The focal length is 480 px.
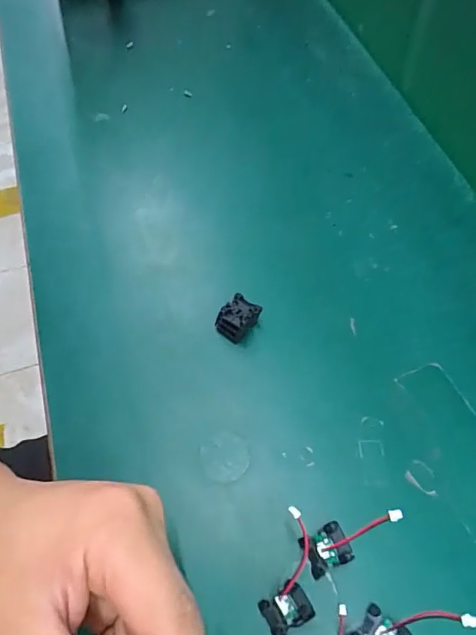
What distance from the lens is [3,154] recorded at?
1.58m

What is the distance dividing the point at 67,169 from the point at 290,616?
1.174 feet

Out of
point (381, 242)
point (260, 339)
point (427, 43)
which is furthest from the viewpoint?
point (427, 43)

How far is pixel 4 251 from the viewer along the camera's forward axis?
4.311 feet

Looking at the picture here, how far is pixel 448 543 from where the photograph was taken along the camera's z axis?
0.852 feet

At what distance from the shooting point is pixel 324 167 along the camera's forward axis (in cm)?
39.7

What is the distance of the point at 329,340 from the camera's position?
0.32 m

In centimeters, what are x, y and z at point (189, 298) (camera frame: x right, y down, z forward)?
(-3.4, -1.4, 34.2)

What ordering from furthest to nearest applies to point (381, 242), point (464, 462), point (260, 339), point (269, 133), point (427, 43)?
point (427, 43)
point (269, 133)
point (381, 242)
point (260, 339)
point (464, 462)

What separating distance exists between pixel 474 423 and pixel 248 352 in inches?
5.69

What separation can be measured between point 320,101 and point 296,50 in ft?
0.25

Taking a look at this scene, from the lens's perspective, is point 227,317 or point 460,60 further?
point 460,60

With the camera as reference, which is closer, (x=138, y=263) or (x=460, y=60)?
(x=138, y=263)

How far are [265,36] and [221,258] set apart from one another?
0.957ft

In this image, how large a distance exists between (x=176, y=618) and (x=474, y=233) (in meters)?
0.33

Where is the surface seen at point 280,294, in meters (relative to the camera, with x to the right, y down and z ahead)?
(0.030, -0.016, 0.341)

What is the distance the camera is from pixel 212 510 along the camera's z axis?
0.27m

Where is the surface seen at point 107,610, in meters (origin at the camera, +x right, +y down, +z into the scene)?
(-0.048, 0.109, 0.178)

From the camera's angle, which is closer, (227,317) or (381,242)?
(227,317)

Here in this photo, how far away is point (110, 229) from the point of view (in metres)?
0.38

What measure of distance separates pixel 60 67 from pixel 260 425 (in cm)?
40.9

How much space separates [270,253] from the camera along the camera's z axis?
35.5 cm

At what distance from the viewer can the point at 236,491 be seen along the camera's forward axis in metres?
0.28
